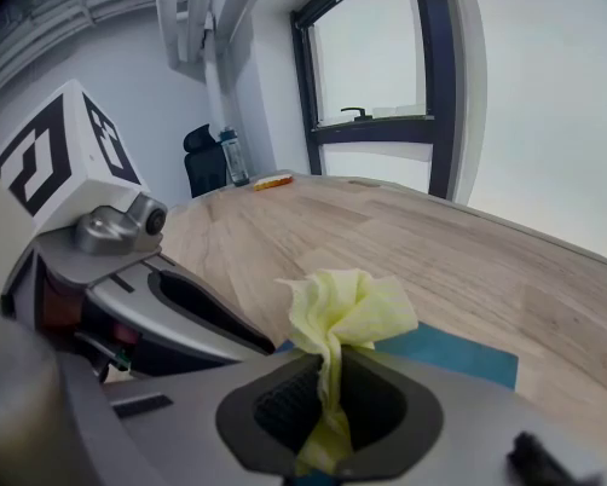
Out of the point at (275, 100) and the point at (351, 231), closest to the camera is the point at (351, 231).
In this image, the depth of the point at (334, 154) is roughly 112.2 cm.
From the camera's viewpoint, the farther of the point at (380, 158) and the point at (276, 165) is the point at (276, 165).
